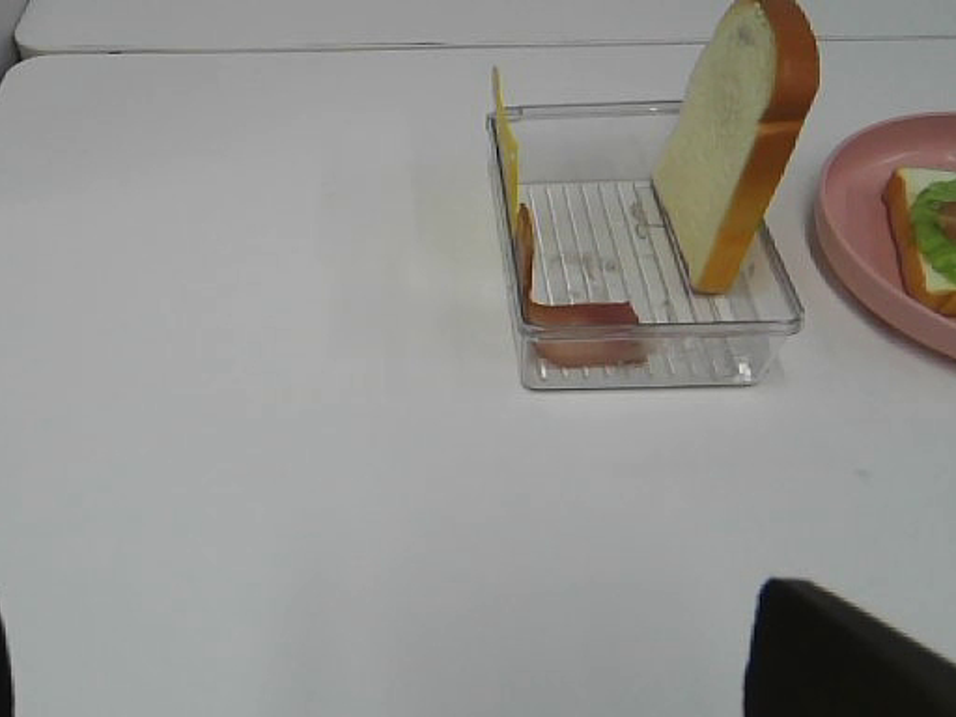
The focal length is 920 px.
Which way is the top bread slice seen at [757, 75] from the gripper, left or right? right
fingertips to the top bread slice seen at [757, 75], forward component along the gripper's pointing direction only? 36.6 cm
